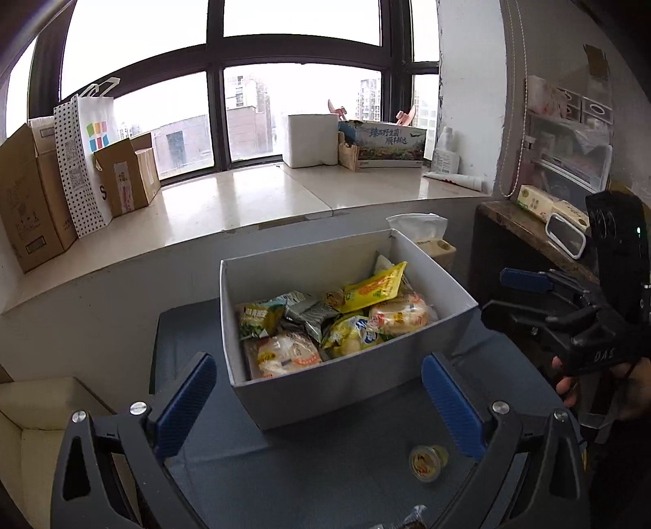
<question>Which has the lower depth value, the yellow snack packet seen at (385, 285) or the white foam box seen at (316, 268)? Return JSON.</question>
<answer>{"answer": "yellow snack packet"}</answer>
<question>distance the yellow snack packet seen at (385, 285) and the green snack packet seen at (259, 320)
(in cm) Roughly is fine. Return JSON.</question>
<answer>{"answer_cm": 18}</answer>
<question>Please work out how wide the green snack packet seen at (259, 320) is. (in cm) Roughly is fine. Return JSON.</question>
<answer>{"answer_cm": 5}</answer>
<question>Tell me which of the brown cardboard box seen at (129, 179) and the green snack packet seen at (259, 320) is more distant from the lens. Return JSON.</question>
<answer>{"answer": "brown cardboard box"}</answer>
